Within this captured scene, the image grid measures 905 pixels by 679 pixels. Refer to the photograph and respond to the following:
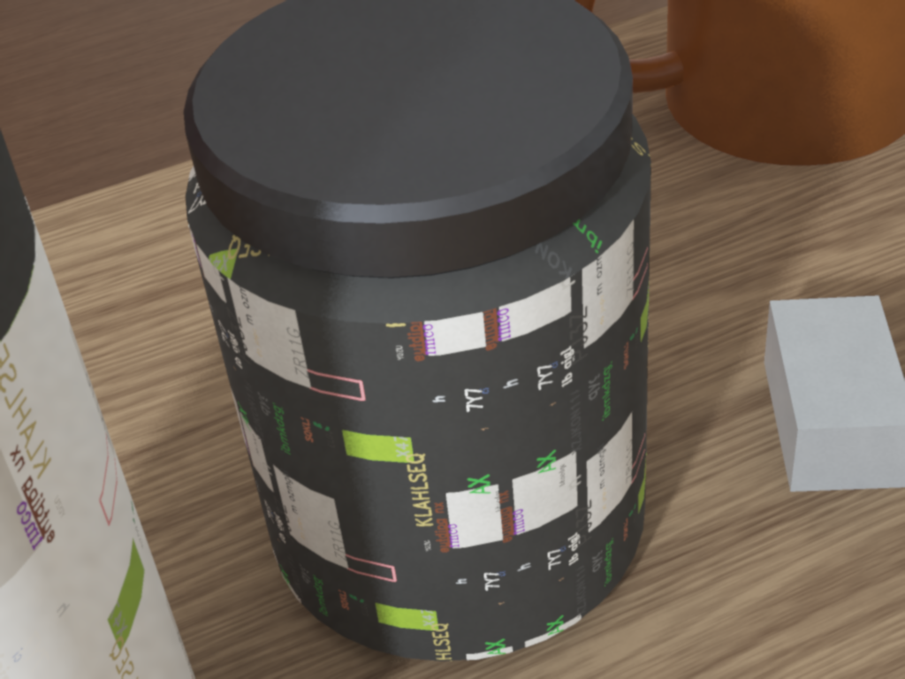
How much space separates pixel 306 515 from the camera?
0.278m

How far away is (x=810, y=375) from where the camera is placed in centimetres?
32.7

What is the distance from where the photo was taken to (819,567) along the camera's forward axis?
0.312 m

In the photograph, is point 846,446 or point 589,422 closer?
point 589,422

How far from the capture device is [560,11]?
26.0cm

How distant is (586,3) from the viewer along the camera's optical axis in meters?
0.401

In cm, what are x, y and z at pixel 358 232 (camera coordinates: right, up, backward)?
(-1.5, 1.7, -22.4)

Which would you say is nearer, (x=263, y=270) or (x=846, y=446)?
(x=263, y=270)

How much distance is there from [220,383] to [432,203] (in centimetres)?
16.3

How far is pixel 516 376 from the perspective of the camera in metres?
0.244

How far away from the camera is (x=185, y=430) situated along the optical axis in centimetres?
35.9

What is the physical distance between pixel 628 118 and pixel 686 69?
0.620 ft

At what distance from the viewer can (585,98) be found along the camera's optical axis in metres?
0.239

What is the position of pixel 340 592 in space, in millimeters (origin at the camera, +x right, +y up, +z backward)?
(-23, -51, -290)

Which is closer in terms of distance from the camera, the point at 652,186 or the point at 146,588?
the point at 146,588

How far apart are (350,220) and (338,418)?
0.043 m

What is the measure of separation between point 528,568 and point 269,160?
9.8 centimetres
